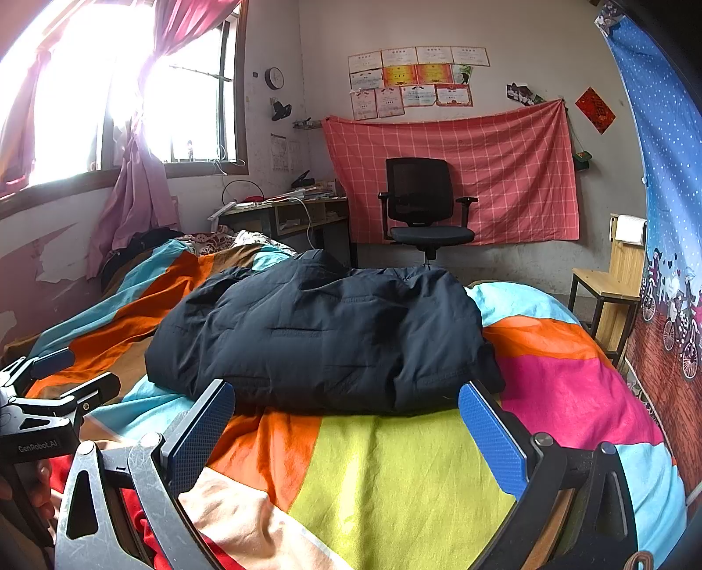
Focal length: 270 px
Q: Estimate the true distance between the red checked cloth seen at (496, 167) and the black office chair seen at (421, 206). (Unit: feet)
A: Roughly 2.1 ft.
Q: how far away is the black office chair seen at (421, 206) from the camera in this shot
(Unit: feet)
A: It's 5.4 ft away.
Q: When you look at this picture and think about how far things are from the camera, which would you say is nearer, the surface at (219, 199) or the red checked cloth seen at (496, 167)?
A: The surface at (219, 199) is closer to the camera.
Q: Now find how far the surface at (173, 359) is from the surface at (219, 199). (Unit: feet)
A: Best guess: 3.7 ft.
Q: Checking: how far is the surface at (297, 397) from my camera right now? (Unit: feet)
A: It's 1.0 ft away.
